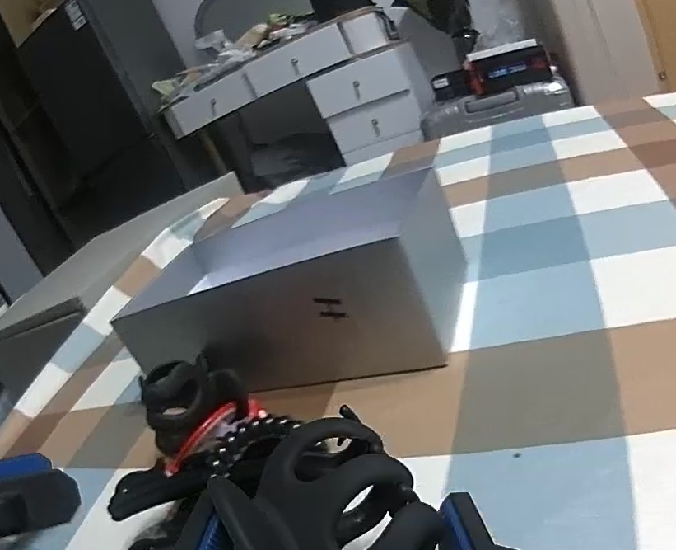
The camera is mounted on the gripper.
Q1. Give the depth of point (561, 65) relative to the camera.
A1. around 152.6 cm

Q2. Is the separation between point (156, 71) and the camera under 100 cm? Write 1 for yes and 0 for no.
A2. 0

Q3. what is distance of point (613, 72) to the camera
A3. around 137.4 cm

